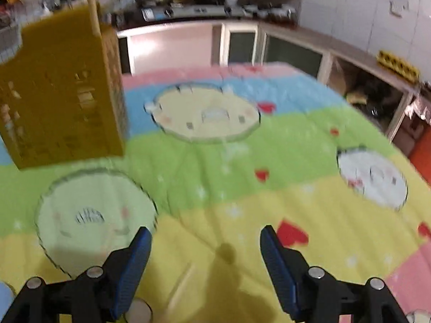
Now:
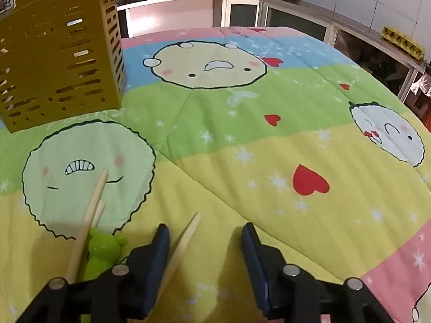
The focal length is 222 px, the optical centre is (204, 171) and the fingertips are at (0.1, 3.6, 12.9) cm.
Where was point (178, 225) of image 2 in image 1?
[176, 272]
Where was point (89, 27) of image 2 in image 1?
[93, 80]
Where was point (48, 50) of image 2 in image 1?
[54, 99]
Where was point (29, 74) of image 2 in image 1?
[38, 120]
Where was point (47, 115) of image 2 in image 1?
[55, 158]
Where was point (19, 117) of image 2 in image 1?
[27, 156]
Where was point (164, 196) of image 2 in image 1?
[164, 247]
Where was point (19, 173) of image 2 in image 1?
[31, 214]
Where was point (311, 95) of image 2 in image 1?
[301, 145]
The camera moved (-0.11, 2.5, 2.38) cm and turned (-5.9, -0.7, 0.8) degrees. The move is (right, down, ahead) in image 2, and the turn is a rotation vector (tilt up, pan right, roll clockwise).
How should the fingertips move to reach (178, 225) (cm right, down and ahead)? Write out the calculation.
Same point in image 1: (176, 272)
Lens distortion: too large to triangulate
Depth ≈ 12.5 cm
Right of the camera ≈ -1.5 cm
Down from the camera ≈ 3.2 cm
From the fingertips = (right, down, depth) - fingertips = (-1.5, 3.2, 12.5) - (0.1, 3.6, 12.9) = (-1.6, -0.4, -0.4) cm
Is that point where the fingertips would close? yes
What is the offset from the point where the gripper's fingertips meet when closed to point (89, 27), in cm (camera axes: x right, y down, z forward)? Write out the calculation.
Same point in image 1: (93, 80)
Lens distortion: too large to triangulate
Depth ≈ 13.7 cm
Right of the camera ≈ -9.6 cm
Down from the camera ≈ -12.0 cm
From the fingertips = (right, down, depth) - fingertips = (-9.6, -12.0, 13.7) - (0.1, 3.6, 12.9) = (-9.7, -15.6, 0.8) cm
Is that point where the fingertips would close? no
